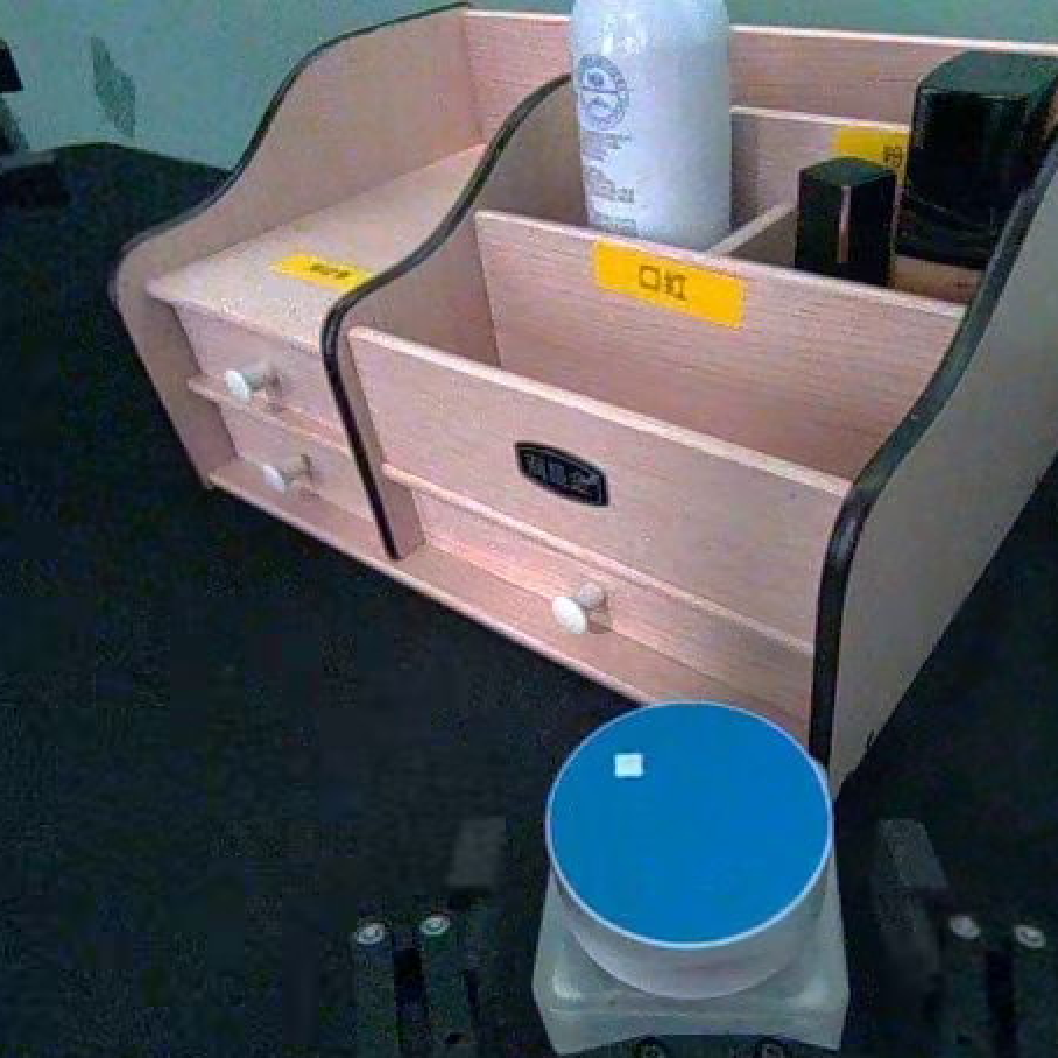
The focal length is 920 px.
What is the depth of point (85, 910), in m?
0.228
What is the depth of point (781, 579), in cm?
21.3
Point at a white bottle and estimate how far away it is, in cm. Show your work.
Position in the image: (651, 59)
Edges: (581, 124), (730, 124)
Size in the image = 730 - 581 = 149 px
Real size ≈ 4.2 cm
Depth = focal length × real size / size in the image = 920 × 4.2 / 149 = 25.9 cm
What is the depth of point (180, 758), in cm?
26.2
